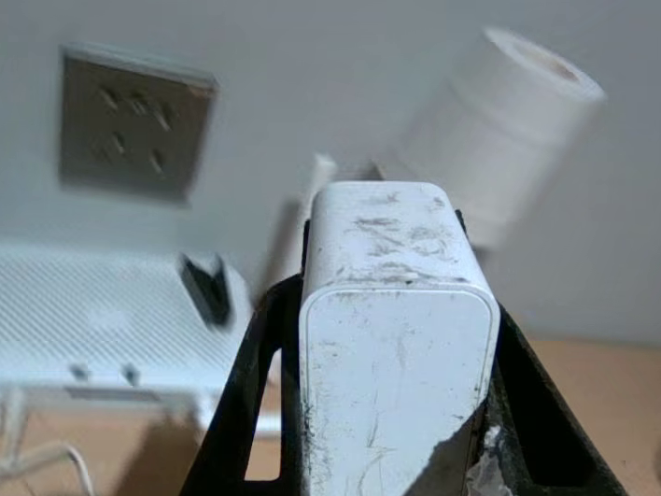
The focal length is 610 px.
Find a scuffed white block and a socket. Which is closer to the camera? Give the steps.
Scuffed white block: pixel (397, 355), depth ~ 9.4 cm
Socket: pixel (135, 123), depth ~ 36.8 cm
Comparison: 9.4 < 36.8
Closer: scuffed white block
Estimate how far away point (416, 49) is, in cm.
38.1
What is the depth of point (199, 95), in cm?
36.2
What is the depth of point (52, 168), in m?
0.39
